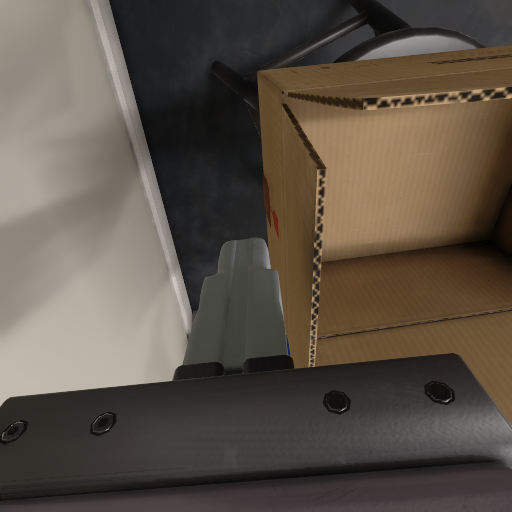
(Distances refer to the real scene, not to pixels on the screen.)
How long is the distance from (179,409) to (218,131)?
0.79m

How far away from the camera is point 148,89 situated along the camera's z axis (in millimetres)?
709

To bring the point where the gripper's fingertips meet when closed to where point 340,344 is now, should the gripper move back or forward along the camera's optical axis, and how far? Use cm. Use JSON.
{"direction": "forward", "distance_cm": 18.8}

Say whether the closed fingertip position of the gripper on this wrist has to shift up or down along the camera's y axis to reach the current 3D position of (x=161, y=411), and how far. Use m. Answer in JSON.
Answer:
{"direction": "down", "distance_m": 0.025}

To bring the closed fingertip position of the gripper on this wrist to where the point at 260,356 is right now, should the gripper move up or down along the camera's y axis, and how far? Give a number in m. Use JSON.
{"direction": "down", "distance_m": 0.021}

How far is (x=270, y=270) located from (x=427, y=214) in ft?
1.29

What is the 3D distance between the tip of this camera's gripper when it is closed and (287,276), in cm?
12.9

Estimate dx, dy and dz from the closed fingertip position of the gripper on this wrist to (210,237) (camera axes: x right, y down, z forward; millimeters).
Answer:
(-128, -58, 786)

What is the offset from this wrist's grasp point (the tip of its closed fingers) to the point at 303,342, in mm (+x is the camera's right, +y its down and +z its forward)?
(32, 47, 40)

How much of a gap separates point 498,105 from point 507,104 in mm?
11

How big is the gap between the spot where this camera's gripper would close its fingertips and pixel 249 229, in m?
0.79

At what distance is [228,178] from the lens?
0.84m

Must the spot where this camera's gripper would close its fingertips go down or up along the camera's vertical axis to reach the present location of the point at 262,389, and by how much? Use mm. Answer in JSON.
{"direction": "down", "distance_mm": 21}

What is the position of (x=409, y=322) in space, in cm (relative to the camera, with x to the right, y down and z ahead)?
(17.0, 7.4, 35.9)

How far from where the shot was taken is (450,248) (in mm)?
462

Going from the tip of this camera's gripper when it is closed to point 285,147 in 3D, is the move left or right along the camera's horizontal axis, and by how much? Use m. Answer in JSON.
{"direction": "right", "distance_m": 0.023}

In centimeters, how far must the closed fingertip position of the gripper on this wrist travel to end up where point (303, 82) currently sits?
15.4

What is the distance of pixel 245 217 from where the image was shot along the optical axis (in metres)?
0.92

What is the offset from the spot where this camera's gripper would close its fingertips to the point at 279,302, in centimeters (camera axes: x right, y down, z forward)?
(1.1, 1.0, -5.2)

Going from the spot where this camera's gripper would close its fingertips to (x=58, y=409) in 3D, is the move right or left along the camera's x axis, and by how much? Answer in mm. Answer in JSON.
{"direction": "left", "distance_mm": 36}
